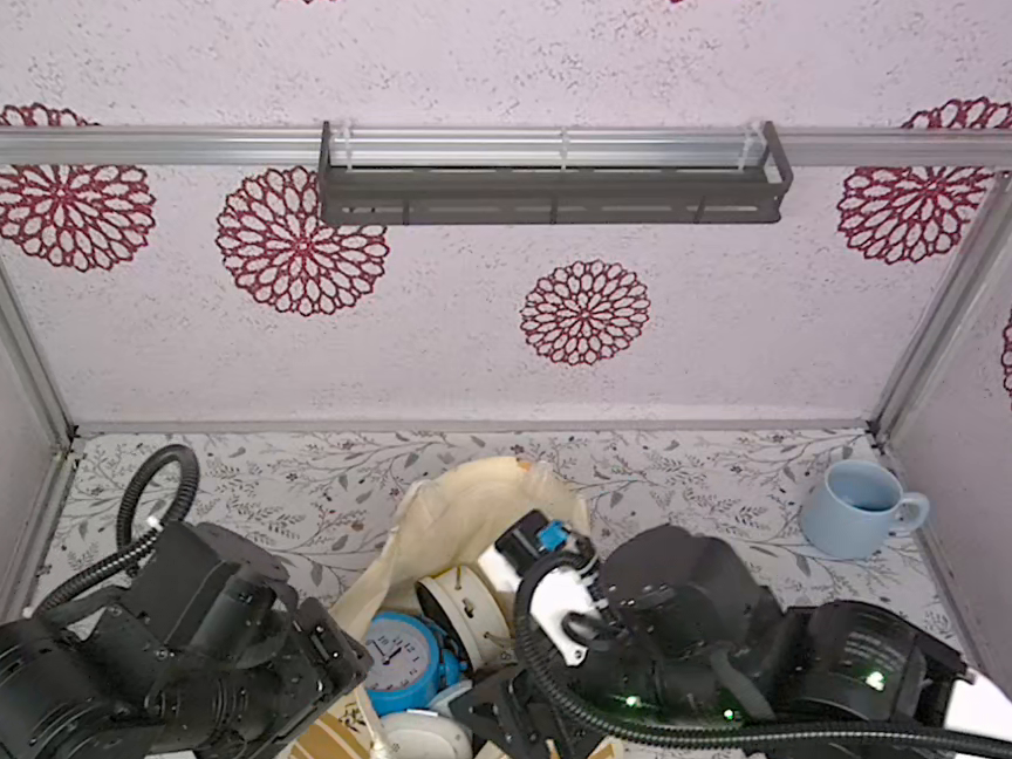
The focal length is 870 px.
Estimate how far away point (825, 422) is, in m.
1.263
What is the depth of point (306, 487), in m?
1.170
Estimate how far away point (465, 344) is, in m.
1.179
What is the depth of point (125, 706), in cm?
42.3
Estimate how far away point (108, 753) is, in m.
0.402
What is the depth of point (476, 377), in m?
1.221
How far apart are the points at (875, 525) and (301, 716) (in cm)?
83.2
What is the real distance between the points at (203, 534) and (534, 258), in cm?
75.8
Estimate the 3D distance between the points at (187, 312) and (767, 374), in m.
0.792
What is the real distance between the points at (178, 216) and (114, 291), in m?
0.146
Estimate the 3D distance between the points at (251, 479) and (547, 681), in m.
0.794
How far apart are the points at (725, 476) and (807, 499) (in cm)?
10.8
